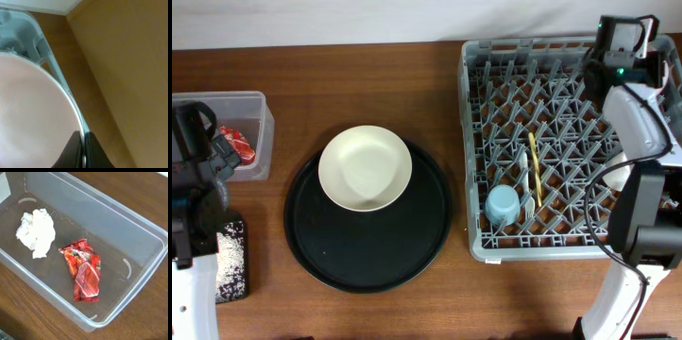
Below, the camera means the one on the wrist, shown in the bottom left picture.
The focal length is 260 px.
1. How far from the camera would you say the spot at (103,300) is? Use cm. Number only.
45.8
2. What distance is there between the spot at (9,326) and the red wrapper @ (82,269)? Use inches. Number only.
6.2
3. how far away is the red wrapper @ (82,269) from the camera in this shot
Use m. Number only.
0.447
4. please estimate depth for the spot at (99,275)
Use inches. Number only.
19.0
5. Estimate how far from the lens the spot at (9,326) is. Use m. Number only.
0.416
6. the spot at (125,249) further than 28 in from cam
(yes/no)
No.
